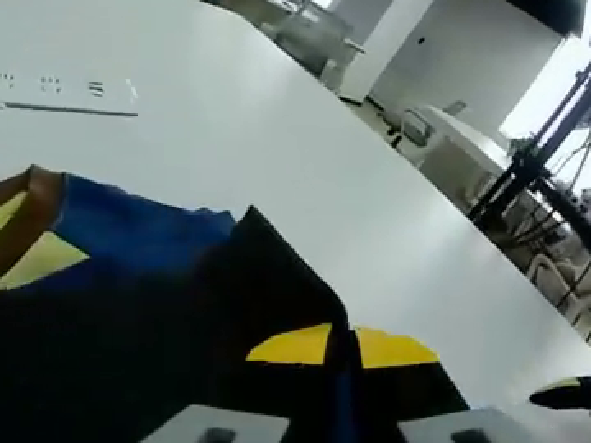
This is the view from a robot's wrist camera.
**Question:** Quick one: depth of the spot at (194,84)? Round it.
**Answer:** 35 cm

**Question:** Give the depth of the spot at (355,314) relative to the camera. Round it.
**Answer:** 21 cm

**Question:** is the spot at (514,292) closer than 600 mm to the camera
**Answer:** Yes

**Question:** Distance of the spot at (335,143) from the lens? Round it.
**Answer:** 43 cm

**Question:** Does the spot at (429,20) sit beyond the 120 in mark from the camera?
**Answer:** Yes

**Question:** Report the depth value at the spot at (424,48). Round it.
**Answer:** 416 cm

